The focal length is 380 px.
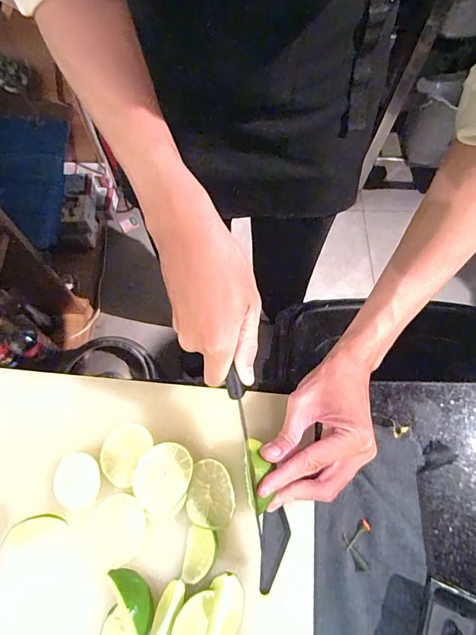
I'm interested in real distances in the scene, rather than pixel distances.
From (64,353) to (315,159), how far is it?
829mm

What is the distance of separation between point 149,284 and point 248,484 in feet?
3.35

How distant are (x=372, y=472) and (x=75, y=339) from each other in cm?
94.1

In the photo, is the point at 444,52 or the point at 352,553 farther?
the point at 444,52

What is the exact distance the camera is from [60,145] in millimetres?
961

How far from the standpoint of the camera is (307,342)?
1.911 ft

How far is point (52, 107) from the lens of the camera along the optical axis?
0.95 metres

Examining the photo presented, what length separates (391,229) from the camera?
53.49 inches

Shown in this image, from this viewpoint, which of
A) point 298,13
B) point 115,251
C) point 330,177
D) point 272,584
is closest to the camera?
point 272,584

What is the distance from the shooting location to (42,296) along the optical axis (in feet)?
3.36

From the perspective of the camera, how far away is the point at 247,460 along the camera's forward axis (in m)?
0.35

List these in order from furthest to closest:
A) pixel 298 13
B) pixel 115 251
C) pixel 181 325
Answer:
pixel 115 251, pixel 298 13, pixel 181 325

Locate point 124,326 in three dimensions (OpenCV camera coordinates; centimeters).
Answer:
(-35.5, 2.7, 119.1)

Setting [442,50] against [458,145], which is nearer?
[458,145]

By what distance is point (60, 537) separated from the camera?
1.053 feet

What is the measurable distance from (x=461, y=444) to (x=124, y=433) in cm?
32.6

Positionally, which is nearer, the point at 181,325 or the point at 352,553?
the point at 181,325

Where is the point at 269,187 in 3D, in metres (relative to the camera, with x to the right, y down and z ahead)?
(0.048, -0.194, 0.568)

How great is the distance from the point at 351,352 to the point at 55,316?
961 mm

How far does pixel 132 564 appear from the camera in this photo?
0.31 meters

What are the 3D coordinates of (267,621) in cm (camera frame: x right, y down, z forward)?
(2.4, 24.6, 30.7)

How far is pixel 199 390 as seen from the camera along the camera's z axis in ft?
1.26
